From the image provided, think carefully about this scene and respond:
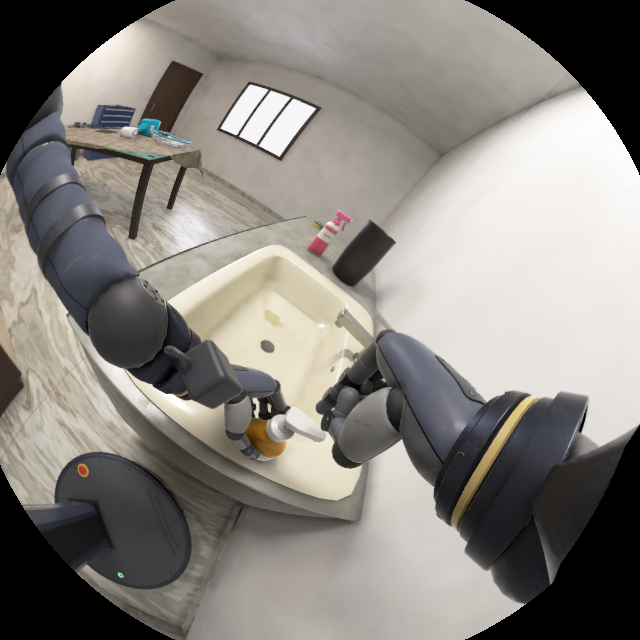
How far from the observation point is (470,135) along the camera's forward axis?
1257 millimetres

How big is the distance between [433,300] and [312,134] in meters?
3.627

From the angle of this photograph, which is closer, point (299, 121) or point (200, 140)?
point (299, 121)

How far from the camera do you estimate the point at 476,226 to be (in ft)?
1.804

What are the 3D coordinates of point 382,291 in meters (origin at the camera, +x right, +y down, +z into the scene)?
(0.319, -0.146, 1.044)

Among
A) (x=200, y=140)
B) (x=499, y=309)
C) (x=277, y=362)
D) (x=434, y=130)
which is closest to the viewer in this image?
(x=499, y=309)

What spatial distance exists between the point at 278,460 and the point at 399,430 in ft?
0.899

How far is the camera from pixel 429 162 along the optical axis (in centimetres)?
239.0

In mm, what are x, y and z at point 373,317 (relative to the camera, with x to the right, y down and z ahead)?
(227, -11, 879)

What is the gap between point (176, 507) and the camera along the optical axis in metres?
0.390

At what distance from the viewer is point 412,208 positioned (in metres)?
1.730

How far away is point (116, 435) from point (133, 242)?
151.9cm

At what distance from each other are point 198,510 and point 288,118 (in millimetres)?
4679

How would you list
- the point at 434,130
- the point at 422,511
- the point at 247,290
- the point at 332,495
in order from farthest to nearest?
the point at 434,130 > the point at 247,290 > the point at 332,495 > the point at 422,511

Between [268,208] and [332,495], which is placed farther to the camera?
[268,208]

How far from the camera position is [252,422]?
239 millimetres

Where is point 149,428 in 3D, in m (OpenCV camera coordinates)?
(-0.338, 0.215, 0.284)

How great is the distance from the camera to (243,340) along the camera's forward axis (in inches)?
22.09

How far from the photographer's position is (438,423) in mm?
62

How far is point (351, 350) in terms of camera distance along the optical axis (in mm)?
600

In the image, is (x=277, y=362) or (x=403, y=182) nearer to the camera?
(x=277, y=362)

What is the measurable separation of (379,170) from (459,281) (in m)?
3.191

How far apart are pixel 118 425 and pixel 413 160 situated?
428.8 centimetres
